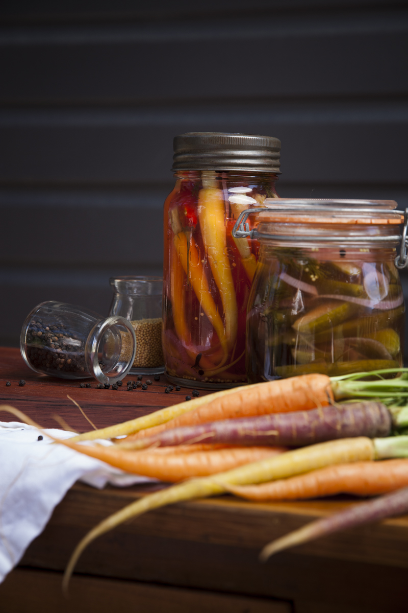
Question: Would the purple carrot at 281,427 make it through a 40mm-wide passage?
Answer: Yes

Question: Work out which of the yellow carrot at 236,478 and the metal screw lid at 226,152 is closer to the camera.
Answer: yellow carrot

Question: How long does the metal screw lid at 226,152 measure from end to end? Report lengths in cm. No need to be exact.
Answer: 8

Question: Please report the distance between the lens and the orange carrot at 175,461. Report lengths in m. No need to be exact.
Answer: 0.48

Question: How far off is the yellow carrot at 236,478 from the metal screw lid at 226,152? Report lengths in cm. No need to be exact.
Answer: 26

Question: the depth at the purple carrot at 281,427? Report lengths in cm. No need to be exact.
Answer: 49

